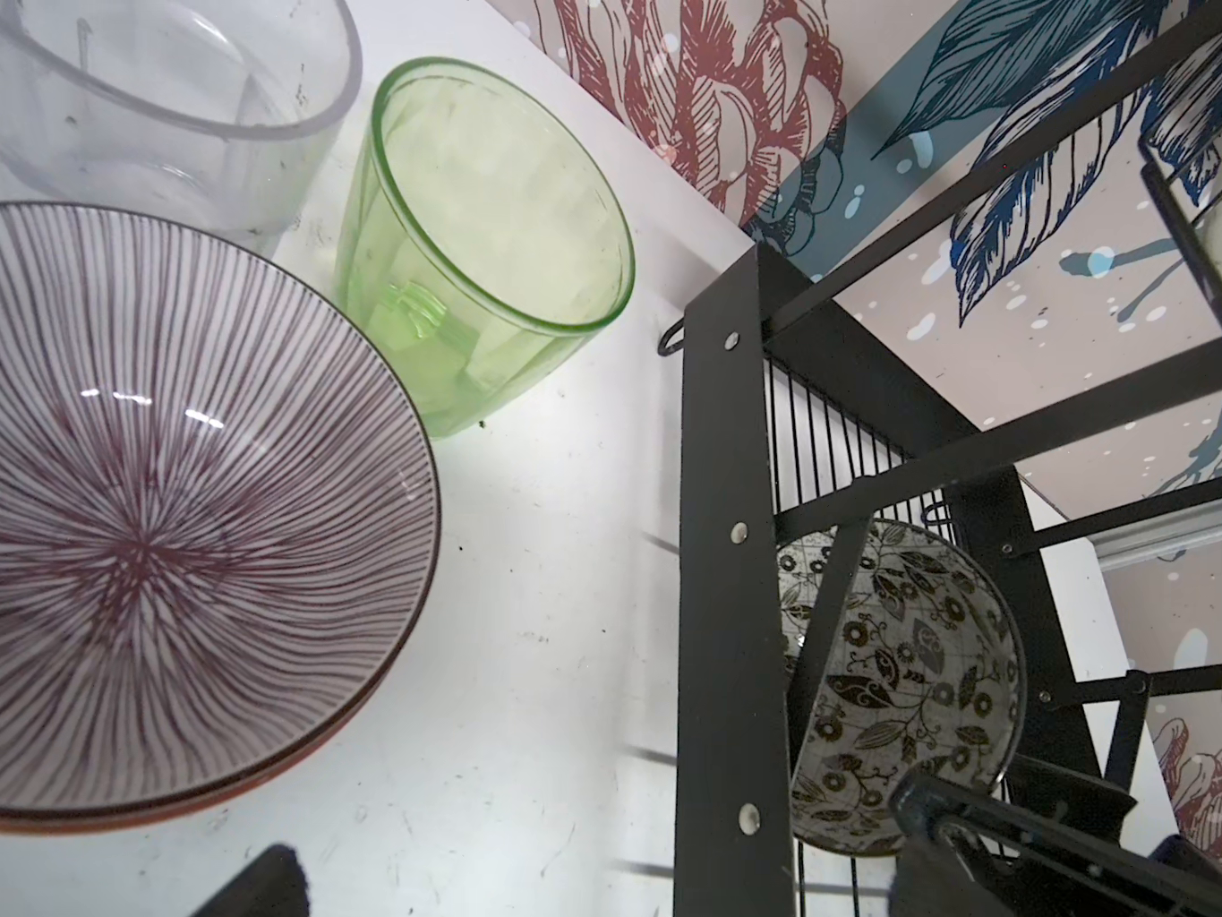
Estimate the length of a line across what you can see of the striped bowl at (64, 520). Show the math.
Real span ≈ 11.1 cm
Edge pixels: (89, 207), (89, 829)
Span in pixels = 829 − 207 = 622 px
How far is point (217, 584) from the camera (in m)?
0.151
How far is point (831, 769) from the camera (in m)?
0.254
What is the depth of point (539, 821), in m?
0.210
